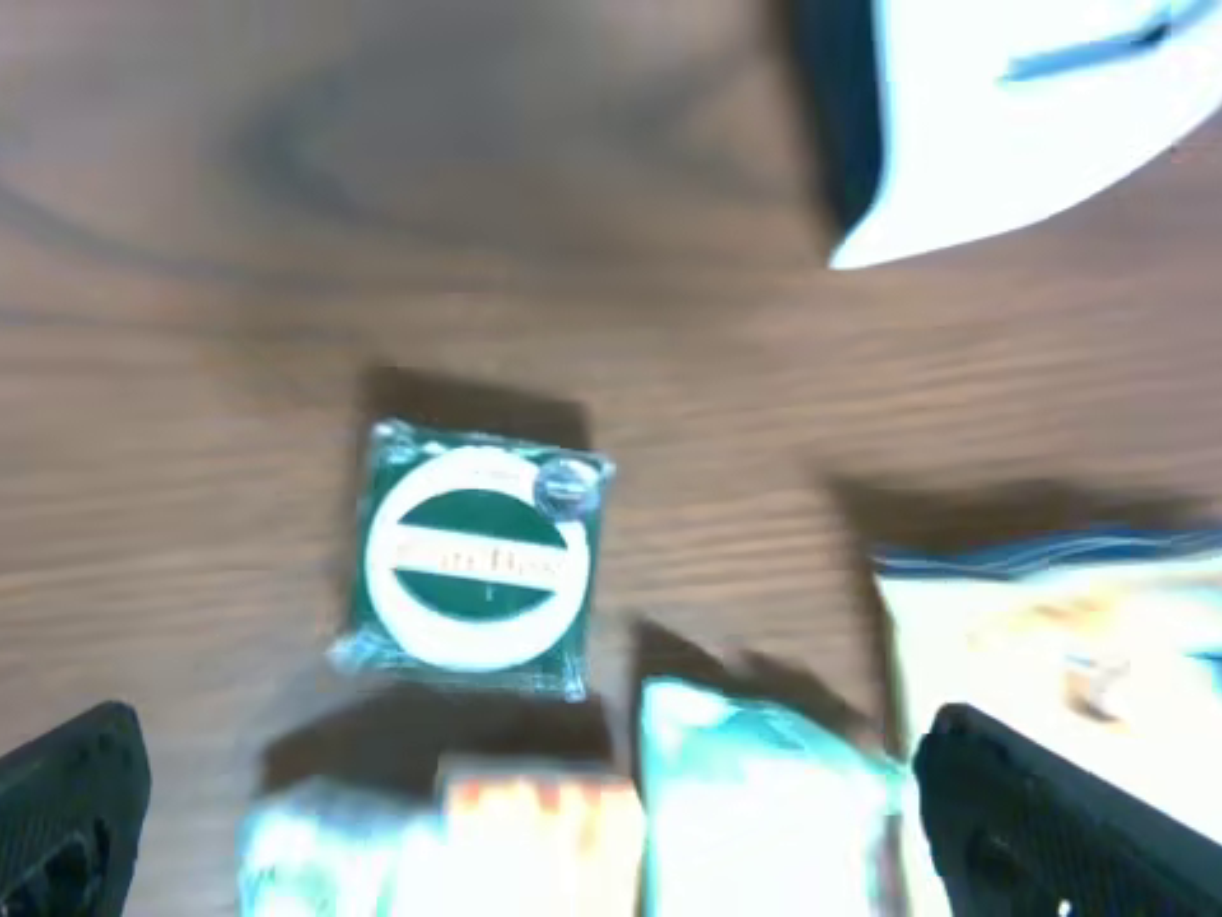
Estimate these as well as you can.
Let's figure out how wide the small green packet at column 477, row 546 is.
6.1 cm.

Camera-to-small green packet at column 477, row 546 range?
21.4 cm.

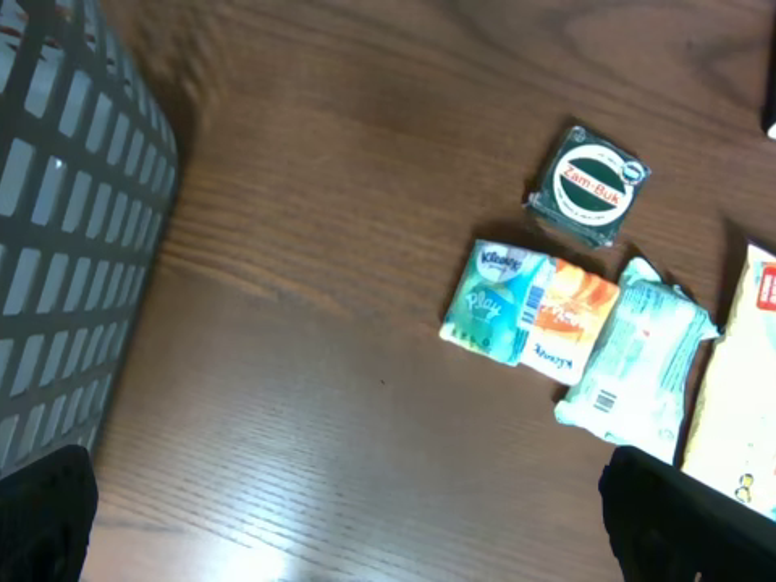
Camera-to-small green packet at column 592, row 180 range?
35.8 cm.

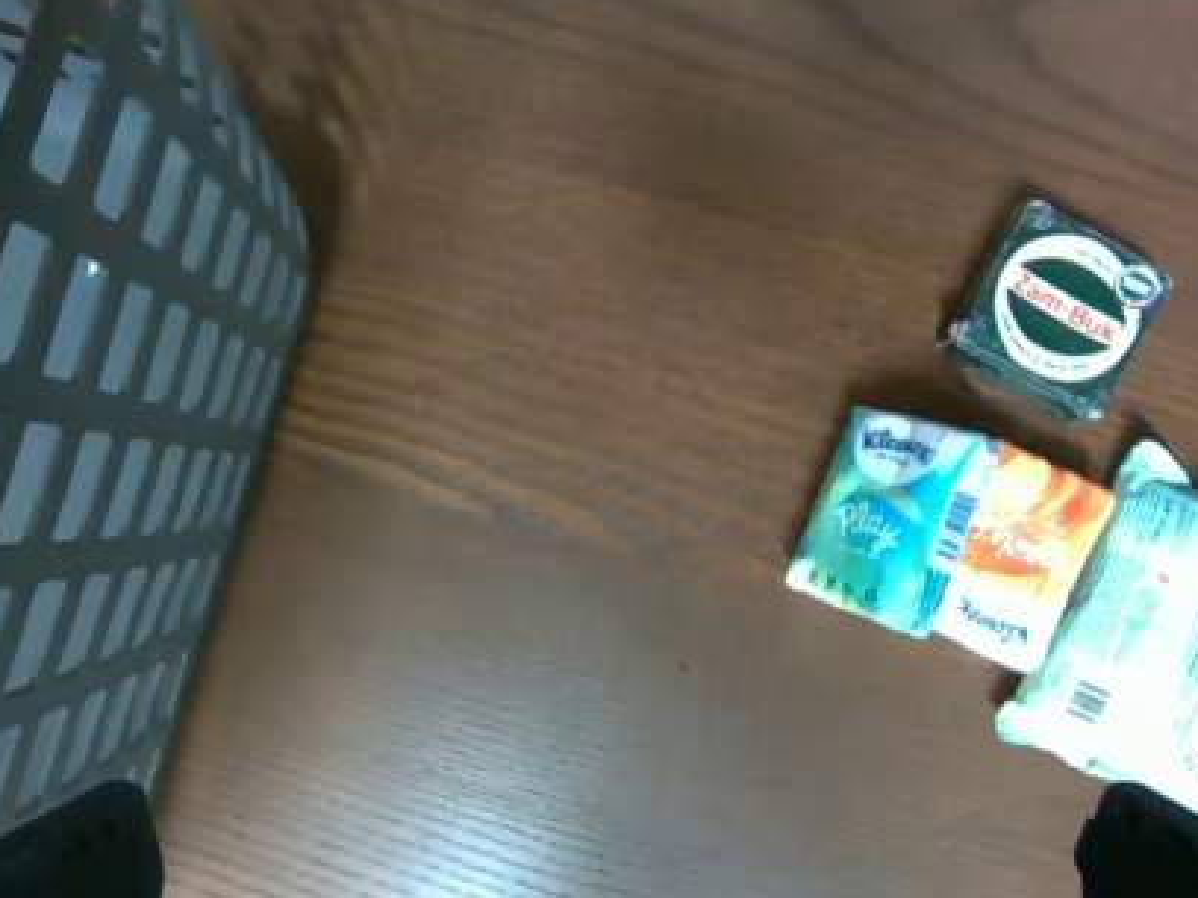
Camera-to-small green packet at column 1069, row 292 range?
35.8 cm.

